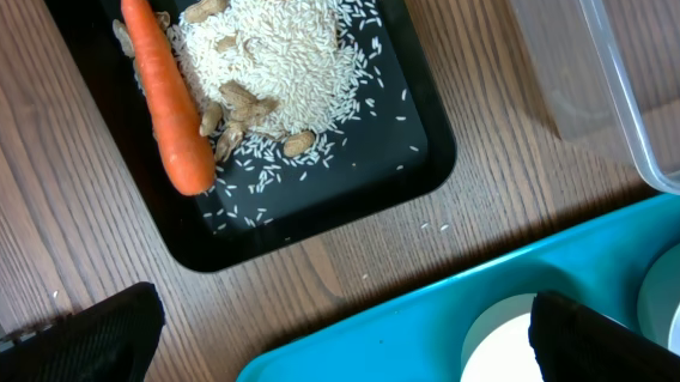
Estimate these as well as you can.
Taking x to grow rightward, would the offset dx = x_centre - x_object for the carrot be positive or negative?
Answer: positive
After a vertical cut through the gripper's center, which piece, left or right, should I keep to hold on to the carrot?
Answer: left
